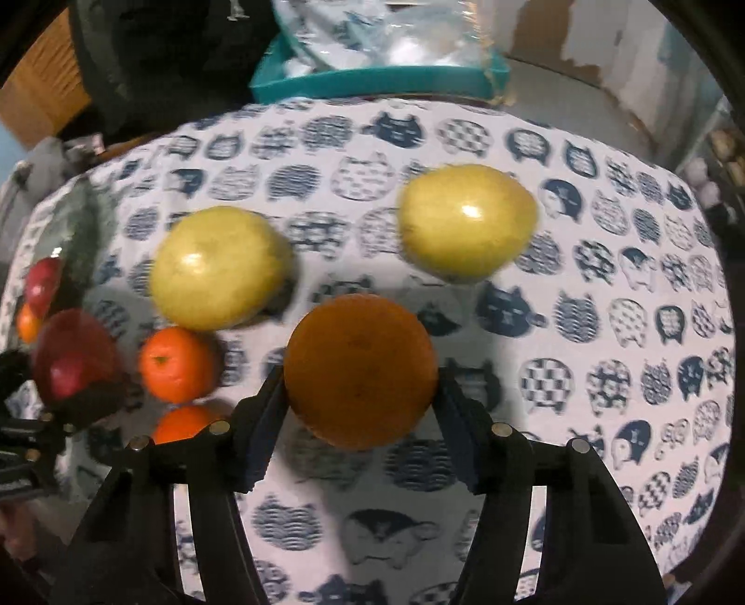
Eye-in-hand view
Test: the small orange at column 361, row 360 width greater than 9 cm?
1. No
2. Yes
1
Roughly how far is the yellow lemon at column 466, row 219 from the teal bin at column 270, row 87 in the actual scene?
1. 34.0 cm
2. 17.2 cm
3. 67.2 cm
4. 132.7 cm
1
